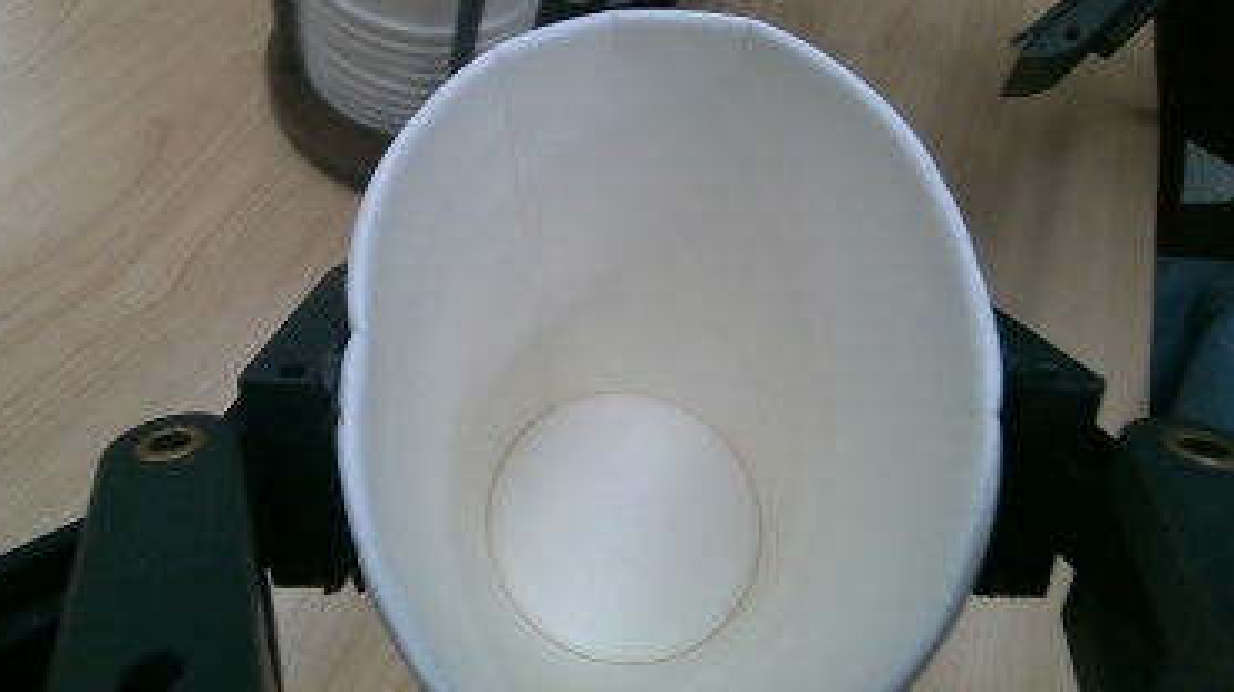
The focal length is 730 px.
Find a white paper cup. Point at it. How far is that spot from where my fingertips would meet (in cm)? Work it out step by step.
Where the fingertips would meet: at (617, 339), depth ≈ 11.4 cm
White paper cup: at (670, 426), depth ≈ 13.9 cm
Forward = object depth - fingertip depth = 13.9 - 11.4 = 2.5 cm
Right of the fingertips ≈ 1.2 cm
Down from the fingertips ≈ 1.8 cm
Straight-line distance = sqrt(forward^2 + right^2 + down^2) = sqrt(2.5^2 + 1.2^2 + 1.8^2) = 3.3 cm
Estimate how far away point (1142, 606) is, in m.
0.060
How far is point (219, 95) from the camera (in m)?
0.249
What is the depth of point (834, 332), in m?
0.094
